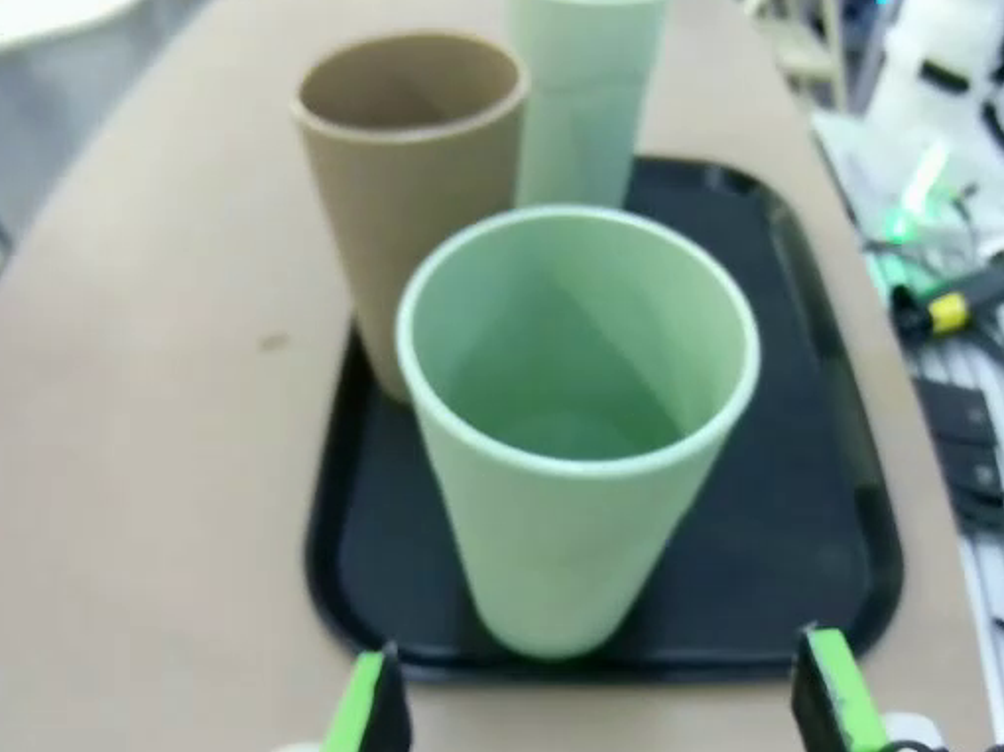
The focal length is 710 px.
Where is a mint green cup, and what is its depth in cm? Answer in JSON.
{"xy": [575, 345], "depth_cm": 22.5}
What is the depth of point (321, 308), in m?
0.381
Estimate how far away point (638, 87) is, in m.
0.329
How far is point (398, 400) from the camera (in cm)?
34.5
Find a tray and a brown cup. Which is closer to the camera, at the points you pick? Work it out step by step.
Tray: pixel (751, 571), depth ≈ 30.3 cm
Brown cup: pixel (428, 152), depth ≈ 21.6 cm
Compare the depths: 21.6 < 30.3
Closer: brown cup
